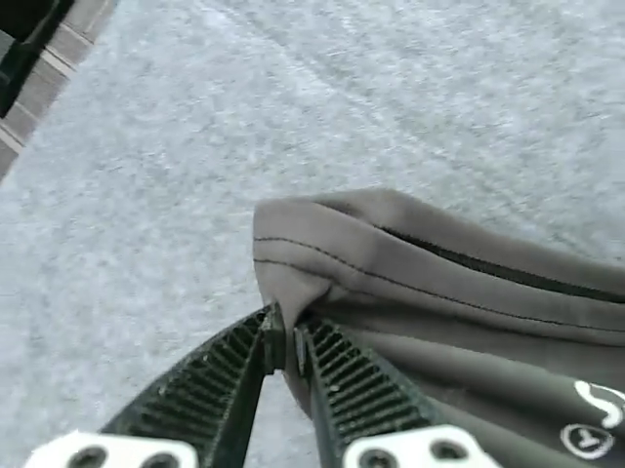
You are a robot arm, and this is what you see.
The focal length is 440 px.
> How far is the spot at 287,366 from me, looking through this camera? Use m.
0.123
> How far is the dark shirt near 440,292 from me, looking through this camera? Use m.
0.166
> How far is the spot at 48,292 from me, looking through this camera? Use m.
0.258
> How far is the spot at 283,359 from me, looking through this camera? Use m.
0.122
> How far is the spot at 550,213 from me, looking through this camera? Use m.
0.207
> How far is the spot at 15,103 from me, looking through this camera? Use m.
1.034
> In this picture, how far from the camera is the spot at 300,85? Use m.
0.234
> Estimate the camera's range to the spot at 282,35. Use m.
0.238
